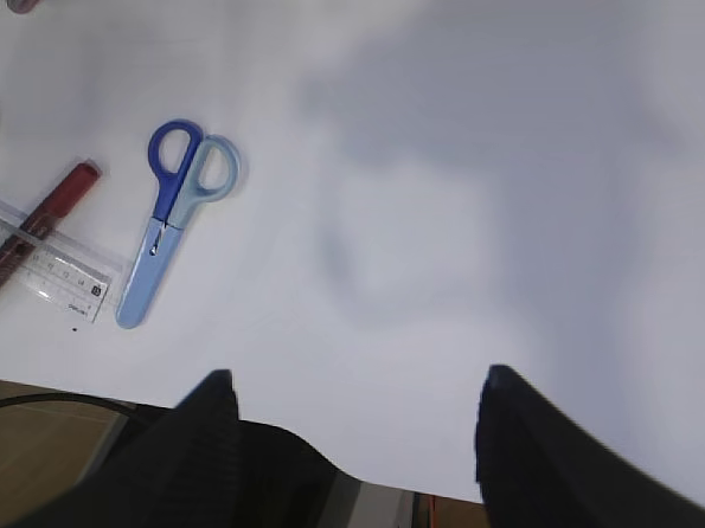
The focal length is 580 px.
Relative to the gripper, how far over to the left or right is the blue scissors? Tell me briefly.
Roughly 8.9 centimetres left.
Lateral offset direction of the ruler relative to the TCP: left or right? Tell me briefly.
My answer: left.
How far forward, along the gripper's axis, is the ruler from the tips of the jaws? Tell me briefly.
Around 21.3 centimetres to go.
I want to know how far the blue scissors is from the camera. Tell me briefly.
Close to 31.8 centimetres.
